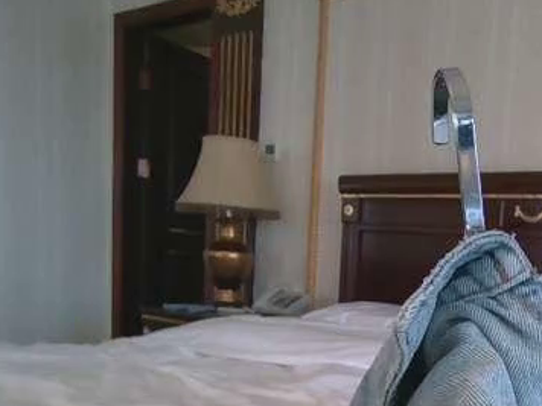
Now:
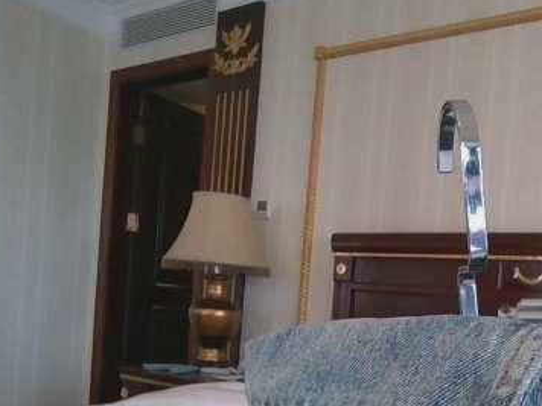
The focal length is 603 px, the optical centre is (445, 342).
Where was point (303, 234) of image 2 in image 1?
[311, 177]
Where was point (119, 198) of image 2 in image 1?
[129, 143]
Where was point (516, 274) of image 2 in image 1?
[517, 212]
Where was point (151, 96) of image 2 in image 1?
[155, 40]
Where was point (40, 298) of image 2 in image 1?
[59, 244]
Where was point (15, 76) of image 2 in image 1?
[21, 20]
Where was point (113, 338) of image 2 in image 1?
[131, 282]
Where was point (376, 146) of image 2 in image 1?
[380, 87]
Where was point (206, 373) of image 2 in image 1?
[222, 312]
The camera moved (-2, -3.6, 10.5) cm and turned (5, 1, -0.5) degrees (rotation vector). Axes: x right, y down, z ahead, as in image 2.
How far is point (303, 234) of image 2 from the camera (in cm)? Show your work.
Same point in image 1: (311, 177)
Lens distortion: small
Corrected for the turn = (311, 177) rotated by (-5, -1, 0.5) degrees = (304, 231)
Parallax in y = 231 - 234 = -3 px, too small to triangulate
Depth ≈ 253.4 cm
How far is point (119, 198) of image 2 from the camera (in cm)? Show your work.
Same point in image 1: (129, 143)
Lens distortion: small
Corrected for the turn = (129, 143) rotated by (-5, -1, 0.5) degrees = (125, 196)
Parallax in x = 125 - 119 = 6 px, too small to triangulate
Depth ≈ 325.0 cm
